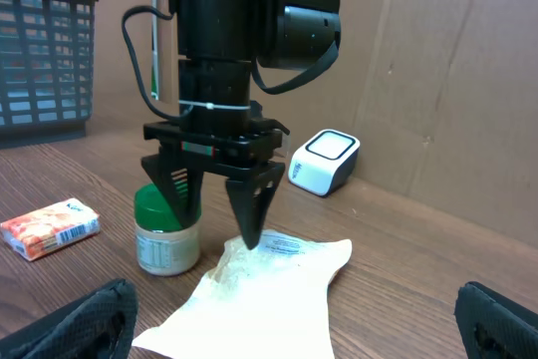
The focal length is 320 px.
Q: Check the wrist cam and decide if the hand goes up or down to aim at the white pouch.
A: Down
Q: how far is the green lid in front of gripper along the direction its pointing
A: 19.4 cm
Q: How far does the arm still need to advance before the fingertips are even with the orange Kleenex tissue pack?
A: 21.2 cm
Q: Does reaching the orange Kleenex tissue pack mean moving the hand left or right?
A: Left
